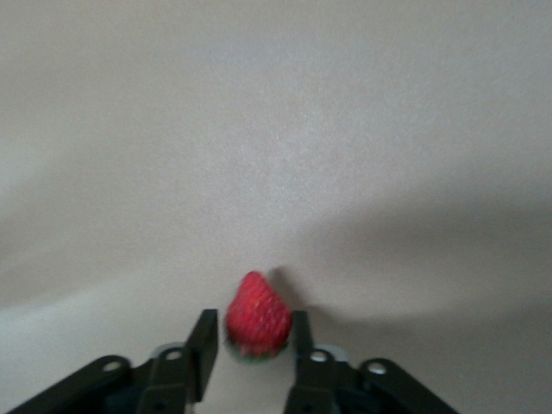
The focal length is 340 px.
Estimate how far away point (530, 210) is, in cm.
14.0
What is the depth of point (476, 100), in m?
0.143
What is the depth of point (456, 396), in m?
0.151
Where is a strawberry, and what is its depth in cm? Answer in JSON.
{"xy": [257, 314], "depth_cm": 14.3}
